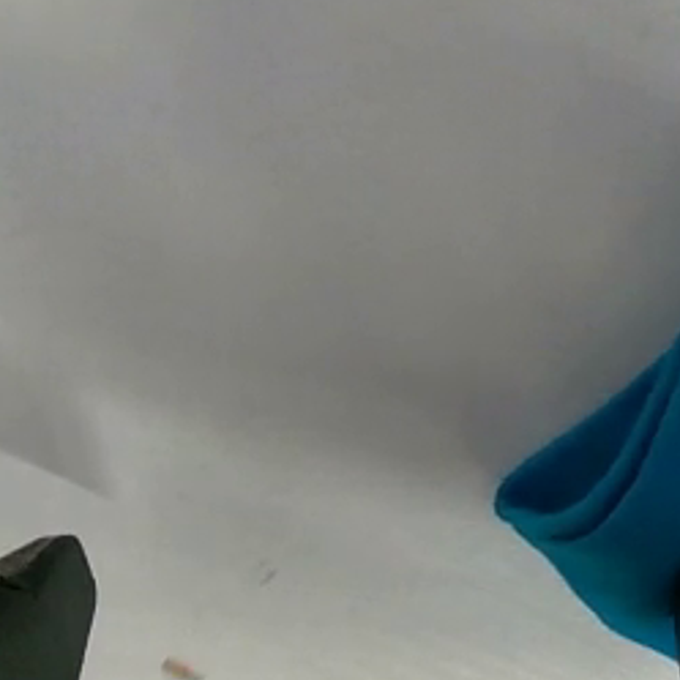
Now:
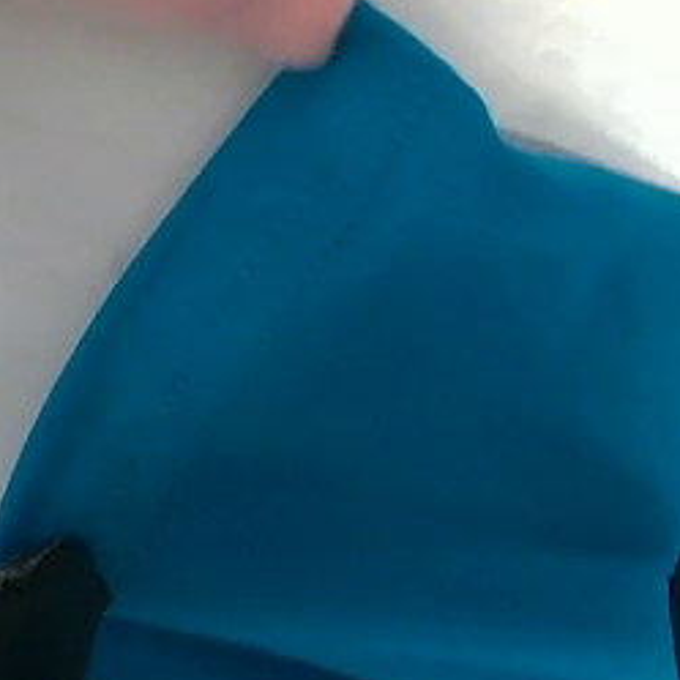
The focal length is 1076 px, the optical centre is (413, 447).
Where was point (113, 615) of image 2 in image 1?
moved
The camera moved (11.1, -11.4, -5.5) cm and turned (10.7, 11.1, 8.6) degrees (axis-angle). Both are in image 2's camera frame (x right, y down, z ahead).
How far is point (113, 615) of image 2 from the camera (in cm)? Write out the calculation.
In image 1: it moved, so can't triangulate
Estimated depth: about 15.1 cm
